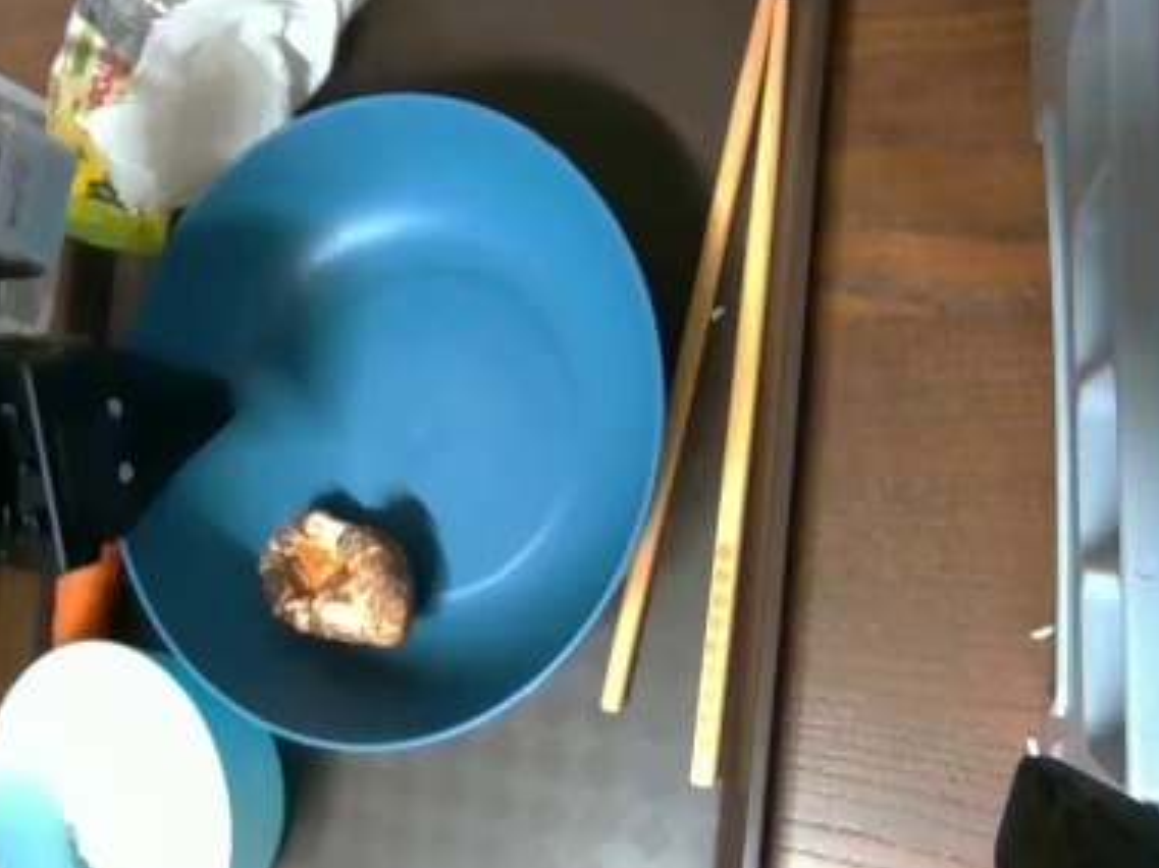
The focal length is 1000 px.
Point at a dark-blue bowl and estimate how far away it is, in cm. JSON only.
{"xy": [399, 285], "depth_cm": 35.3}
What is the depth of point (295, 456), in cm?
36.9
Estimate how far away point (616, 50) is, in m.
0.33
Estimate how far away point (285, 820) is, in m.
0.36
